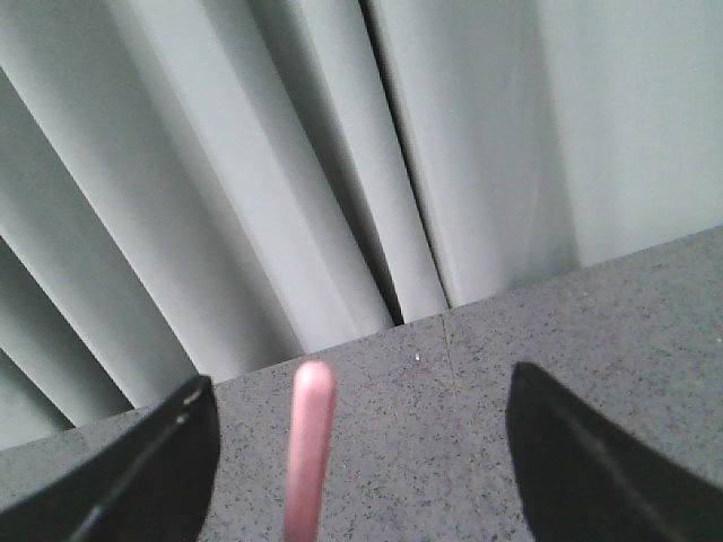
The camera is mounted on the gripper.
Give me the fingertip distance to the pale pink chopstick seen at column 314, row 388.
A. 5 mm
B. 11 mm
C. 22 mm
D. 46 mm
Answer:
C. 22 mm
